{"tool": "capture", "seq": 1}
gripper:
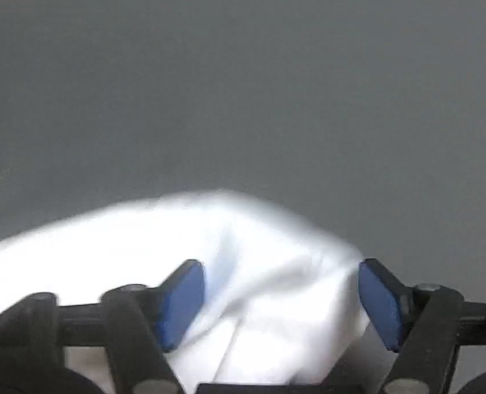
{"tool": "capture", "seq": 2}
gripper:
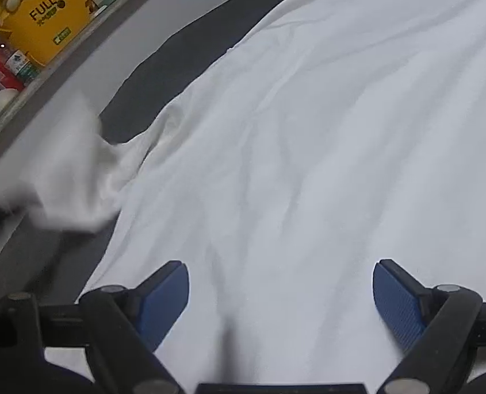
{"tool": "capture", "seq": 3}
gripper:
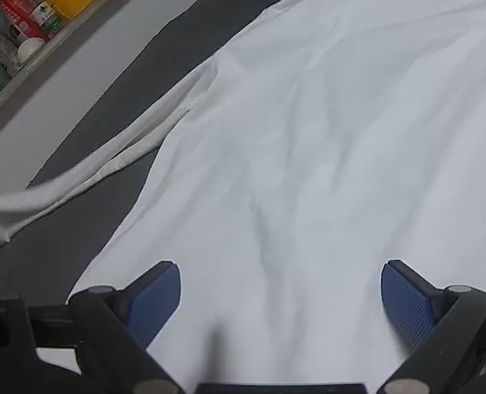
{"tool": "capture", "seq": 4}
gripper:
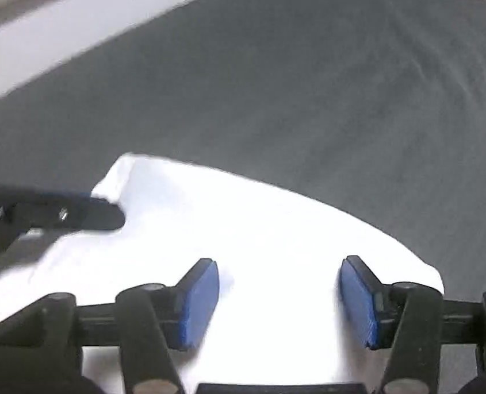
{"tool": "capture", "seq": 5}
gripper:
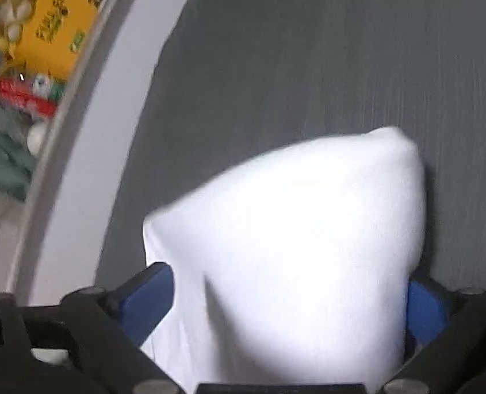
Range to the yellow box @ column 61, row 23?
~1.03 m
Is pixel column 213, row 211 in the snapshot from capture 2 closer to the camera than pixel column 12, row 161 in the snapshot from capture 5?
Yes
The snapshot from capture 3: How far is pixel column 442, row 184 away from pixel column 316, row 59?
~0.18 m
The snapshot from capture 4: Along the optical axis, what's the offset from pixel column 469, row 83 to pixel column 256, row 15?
~0.28 m
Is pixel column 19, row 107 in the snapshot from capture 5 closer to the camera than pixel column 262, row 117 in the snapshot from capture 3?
No
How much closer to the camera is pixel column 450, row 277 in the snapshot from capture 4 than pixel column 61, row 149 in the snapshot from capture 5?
0.55 m
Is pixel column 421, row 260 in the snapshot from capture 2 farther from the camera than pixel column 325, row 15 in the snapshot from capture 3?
No
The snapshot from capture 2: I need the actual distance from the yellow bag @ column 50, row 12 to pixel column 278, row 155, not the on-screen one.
~1.15 m
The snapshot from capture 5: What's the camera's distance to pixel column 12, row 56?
~1.05 m
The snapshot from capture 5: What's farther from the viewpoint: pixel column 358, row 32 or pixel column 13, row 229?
Pixel column 13, row 229
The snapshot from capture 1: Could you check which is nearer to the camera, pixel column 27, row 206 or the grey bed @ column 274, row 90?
Pixel column 27, row 206
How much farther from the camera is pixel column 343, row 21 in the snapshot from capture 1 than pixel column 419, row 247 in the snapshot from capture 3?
0.18 m
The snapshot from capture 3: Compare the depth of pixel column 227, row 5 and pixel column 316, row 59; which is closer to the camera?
Pixel column 316, row 59
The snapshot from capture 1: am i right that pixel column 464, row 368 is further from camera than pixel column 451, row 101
No
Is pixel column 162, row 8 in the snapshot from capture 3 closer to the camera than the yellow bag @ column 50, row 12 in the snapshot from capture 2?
Yes
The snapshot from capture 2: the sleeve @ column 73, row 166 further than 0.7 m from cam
No
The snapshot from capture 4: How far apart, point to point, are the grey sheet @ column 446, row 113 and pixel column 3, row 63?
~0.65 m
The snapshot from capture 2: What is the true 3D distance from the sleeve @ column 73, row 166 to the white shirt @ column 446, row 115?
~0.32 m
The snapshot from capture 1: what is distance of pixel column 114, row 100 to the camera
~0.27 m
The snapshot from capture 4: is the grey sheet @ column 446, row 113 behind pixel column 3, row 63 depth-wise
No
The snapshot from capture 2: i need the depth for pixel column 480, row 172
~0.15 m
